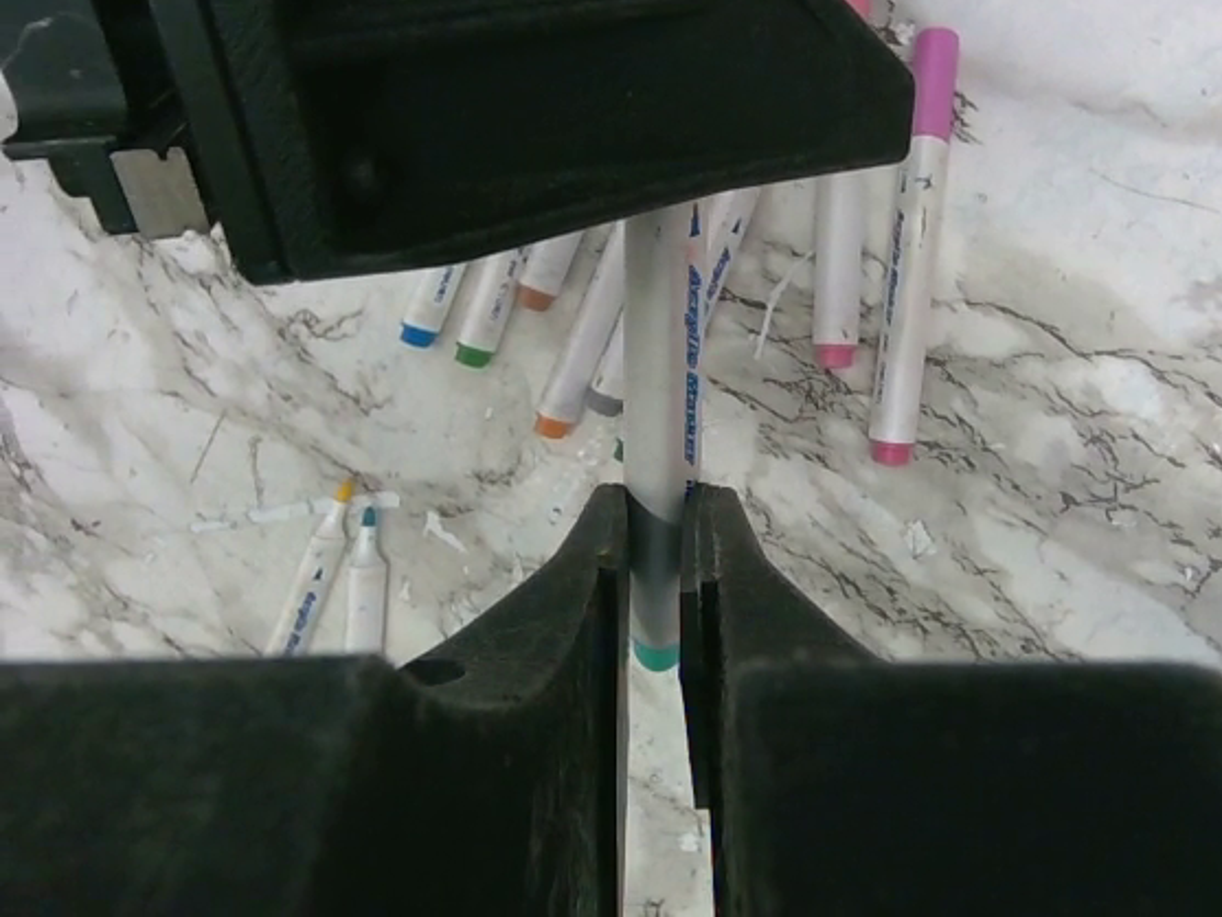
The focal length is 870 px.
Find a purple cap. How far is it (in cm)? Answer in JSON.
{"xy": [937, 44], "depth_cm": 23.9}
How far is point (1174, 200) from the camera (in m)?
0.23
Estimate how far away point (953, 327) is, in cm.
24.9
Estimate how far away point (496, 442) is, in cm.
28.6
